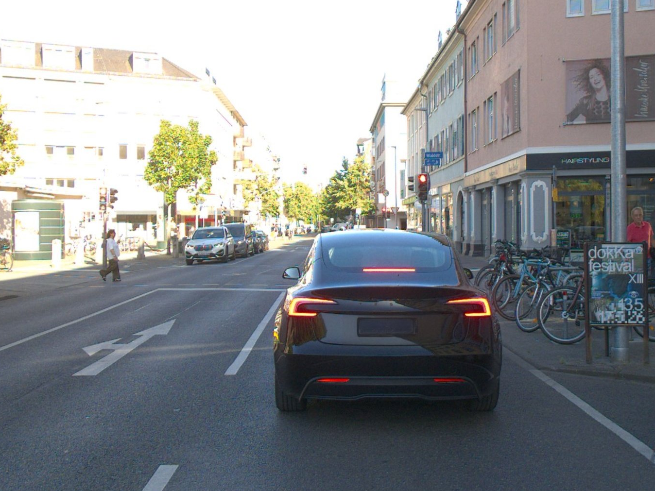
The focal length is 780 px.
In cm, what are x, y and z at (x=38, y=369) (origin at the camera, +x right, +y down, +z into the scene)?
(-316, 129, 878)

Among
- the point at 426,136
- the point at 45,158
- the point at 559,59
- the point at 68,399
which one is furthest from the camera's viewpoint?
the point at 45,158

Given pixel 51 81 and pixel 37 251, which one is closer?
pixel 37 251

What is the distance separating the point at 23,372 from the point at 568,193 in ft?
71.9

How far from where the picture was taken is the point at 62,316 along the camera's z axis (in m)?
14.4

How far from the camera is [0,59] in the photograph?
261 ft

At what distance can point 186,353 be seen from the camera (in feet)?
31.2

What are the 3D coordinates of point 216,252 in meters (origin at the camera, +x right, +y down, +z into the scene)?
(-4.83, 0.28, 34.59)

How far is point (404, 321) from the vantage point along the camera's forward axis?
18.8 ft

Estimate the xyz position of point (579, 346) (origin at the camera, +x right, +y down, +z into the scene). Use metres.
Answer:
(3.13, 1.19, 9.65)

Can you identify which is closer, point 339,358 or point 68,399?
point 339,358

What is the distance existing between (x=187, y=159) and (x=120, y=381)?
37646mm

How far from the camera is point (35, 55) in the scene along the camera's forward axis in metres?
79.5

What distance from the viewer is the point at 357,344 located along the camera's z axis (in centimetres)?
578

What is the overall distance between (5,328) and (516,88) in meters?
20.9

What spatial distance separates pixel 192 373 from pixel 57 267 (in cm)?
2424

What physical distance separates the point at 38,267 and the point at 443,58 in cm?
2569

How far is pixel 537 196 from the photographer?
1058 inches

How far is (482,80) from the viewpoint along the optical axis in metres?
35.2

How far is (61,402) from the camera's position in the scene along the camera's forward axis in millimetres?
6897

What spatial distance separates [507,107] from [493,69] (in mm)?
3238

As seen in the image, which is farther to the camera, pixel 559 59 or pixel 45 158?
pixel 45 158

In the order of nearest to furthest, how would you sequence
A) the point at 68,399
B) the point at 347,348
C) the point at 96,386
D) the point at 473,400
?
the point at 347,348 < the point at 473,400 < the point at 68,399 < the point at 96,386
